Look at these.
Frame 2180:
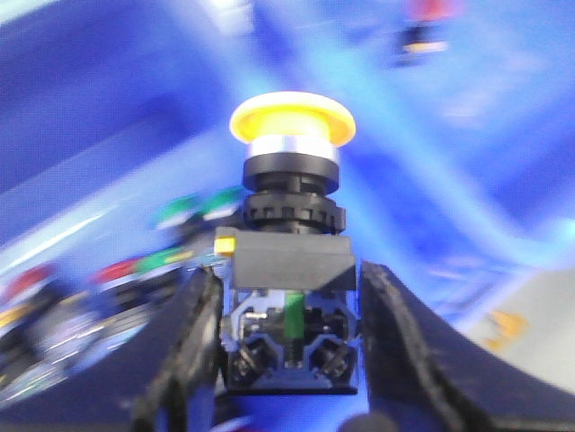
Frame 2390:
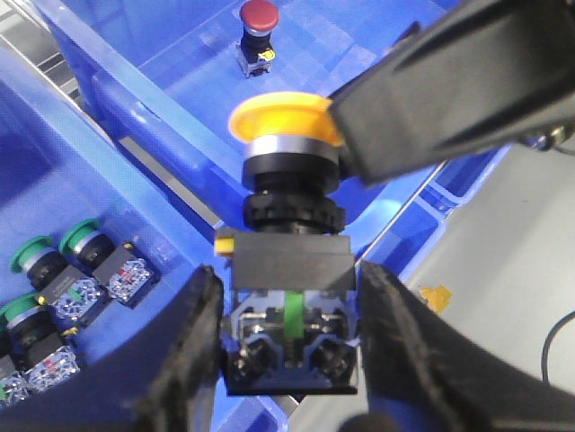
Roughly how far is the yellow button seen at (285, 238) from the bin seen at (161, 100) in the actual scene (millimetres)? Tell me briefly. Close to 198 millimeters.
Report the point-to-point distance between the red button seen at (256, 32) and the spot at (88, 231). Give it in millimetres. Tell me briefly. Best guess: 246 millimeters.
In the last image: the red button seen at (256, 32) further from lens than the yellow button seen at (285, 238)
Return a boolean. True
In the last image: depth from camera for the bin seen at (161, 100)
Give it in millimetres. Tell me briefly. Roughly 281 millimeters from the viewpoint.
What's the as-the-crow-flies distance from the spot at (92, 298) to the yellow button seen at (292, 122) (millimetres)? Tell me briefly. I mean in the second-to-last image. ~303 millimeters
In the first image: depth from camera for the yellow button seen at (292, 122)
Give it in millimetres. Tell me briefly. Approximately 122 millimeters.
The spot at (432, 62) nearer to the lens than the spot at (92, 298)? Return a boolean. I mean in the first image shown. False
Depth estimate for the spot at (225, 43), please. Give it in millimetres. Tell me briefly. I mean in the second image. Around 506 millimeters.
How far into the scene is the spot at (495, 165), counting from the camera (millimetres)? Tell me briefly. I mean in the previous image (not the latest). Estimated at 436 millimeters.
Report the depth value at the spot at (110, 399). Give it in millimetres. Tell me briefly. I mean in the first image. 58 millimeters.
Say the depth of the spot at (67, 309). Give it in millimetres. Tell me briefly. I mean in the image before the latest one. About 333 millimeters.
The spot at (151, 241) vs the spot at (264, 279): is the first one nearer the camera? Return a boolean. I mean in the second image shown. False
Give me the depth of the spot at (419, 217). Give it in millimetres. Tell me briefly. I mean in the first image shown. Estimated at 291 millimeters.
